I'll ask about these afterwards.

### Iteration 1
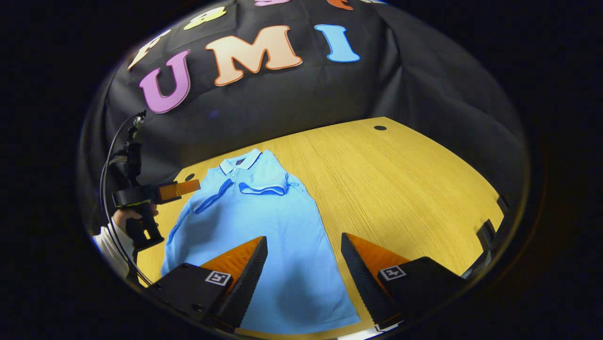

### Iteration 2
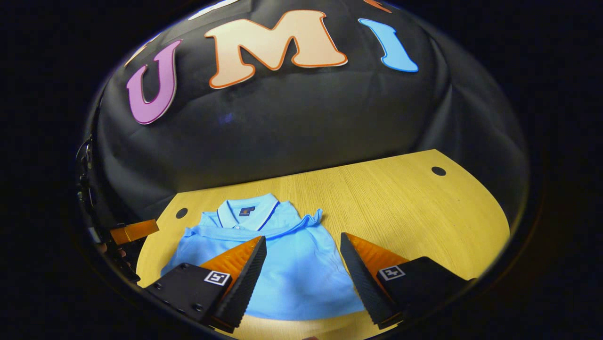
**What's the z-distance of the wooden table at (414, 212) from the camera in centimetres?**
24.2

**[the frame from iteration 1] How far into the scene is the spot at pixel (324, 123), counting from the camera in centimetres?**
64.9

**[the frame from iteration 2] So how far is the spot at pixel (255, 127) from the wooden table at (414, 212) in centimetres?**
43.6

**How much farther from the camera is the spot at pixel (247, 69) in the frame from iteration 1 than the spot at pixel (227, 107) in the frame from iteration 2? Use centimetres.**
10.7

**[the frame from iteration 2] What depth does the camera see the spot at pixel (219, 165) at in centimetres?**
40.3

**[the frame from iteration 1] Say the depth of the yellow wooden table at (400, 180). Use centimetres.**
29.8

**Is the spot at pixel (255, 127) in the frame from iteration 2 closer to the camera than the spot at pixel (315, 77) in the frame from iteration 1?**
Yes.

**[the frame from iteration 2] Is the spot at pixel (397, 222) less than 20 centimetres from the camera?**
No.

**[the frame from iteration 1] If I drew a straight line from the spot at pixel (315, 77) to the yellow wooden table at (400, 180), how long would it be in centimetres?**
53.8

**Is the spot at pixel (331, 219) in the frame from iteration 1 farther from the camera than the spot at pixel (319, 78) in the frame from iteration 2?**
No.

